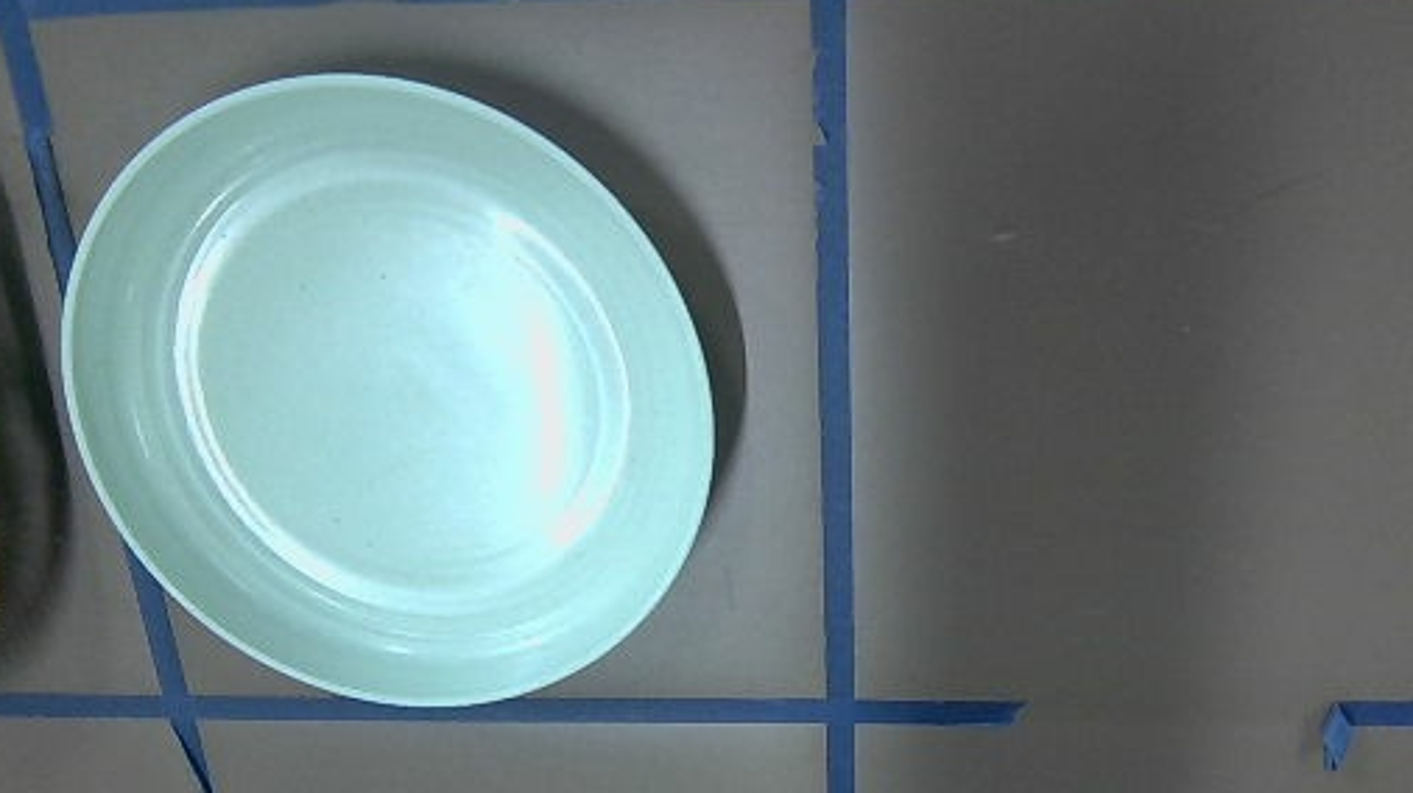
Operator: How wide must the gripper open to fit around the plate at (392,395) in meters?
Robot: Around 0.194 m, I'd say.
